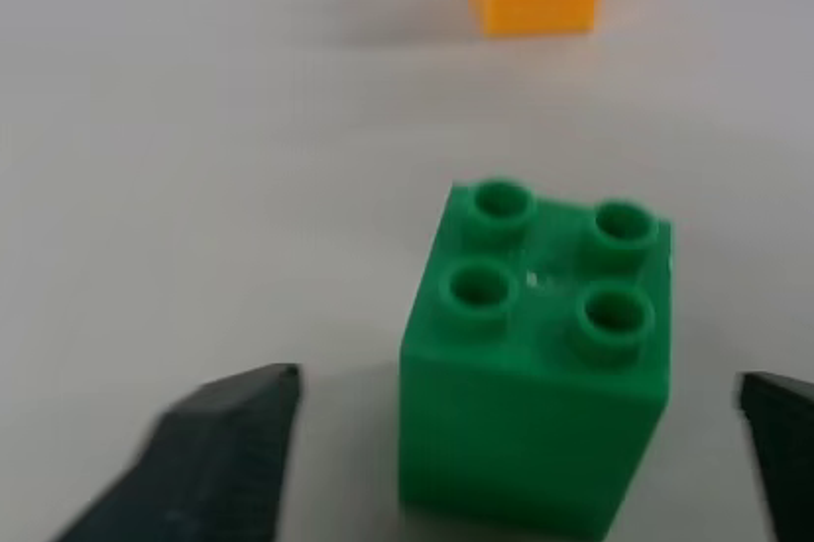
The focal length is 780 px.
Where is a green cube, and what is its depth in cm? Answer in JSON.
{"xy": [535, 342], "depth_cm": 9.5}
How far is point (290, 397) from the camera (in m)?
0.10
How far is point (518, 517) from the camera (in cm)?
11.5
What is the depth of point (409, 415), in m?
0.10
